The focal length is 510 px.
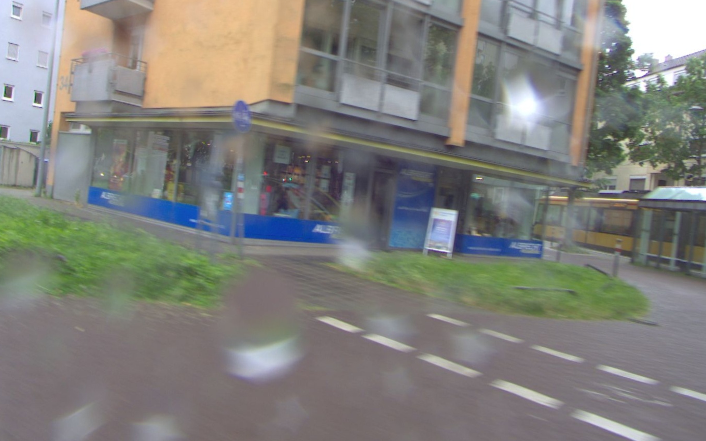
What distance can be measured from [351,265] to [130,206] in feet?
24.5

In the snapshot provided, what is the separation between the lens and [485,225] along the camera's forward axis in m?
19.3

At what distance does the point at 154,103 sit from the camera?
1417 cm

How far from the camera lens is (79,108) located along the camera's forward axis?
15.1 meters

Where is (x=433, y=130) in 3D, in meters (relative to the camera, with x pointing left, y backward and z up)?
(-2.04, -13.08, 2.19)

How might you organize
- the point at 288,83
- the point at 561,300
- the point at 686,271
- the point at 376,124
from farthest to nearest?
the point at 686,271 > the point at 376,124 > the point at 288,83 > the point at 561,300

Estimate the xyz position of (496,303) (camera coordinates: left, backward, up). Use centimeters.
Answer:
(-232, -854, -129)

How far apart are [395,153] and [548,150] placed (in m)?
5.44

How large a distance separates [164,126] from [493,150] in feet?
29.3

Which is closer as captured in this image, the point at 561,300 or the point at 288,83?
the point at 561,300

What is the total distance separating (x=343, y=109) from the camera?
11.5 metres

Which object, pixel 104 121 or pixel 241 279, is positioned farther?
pixel 104 121

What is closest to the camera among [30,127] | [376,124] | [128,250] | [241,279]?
[241,279]

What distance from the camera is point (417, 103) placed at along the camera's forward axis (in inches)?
498

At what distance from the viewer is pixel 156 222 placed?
1350cm

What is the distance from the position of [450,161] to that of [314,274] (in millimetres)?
5646

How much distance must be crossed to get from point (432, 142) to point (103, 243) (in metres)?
8.65

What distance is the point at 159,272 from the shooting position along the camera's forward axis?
6244mm

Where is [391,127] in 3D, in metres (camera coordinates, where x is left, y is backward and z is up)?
(-0.94, -12.61, 2.20)

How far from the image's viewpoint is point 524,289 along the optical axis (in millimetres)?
9054

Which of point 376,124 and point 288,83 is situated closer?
point 288,83

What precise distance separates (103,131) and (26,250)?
11246mm

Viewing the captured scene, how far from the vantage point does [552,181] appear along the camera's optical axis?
51.0 feet
